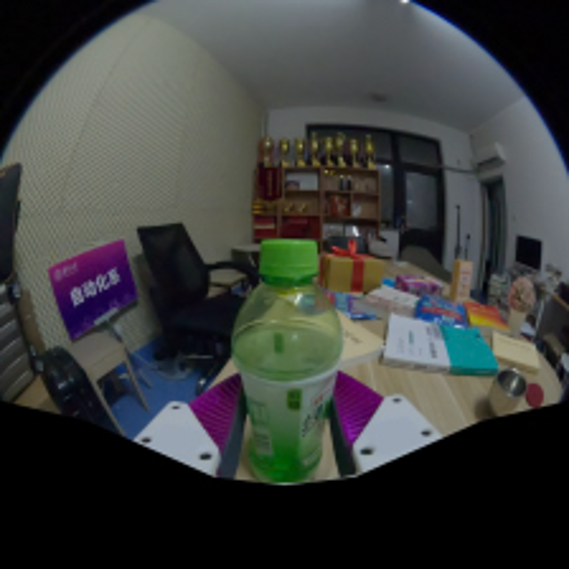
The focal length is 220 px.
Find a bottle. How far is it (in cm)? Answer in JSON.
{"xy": [285, 356], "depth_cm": 8.7}
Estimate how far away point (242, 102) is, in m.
2.09
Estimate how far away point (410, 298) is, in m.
0.61
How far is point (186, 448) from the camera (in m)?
0.06
